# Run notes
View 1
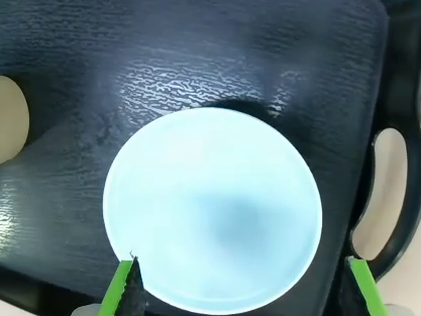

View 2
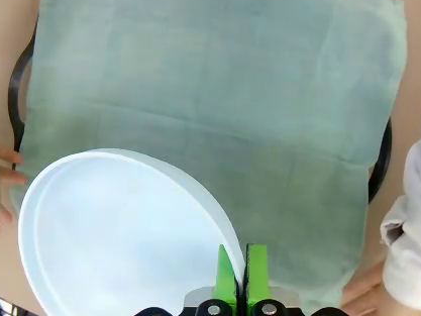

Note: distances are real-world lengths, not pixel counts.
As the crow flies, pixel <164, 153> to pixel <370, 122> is 0.212 metres.
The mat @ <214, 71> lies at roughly 0.369 metres from the camera.
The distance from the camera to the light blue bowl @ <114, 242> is 0.170 metres.
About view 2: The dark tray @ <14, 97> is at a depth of 0.388 metres.
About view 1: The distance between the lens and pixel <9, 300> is 0.264 metres.
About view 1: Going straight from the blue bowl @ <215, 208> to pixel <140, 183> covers 0.040 metres.
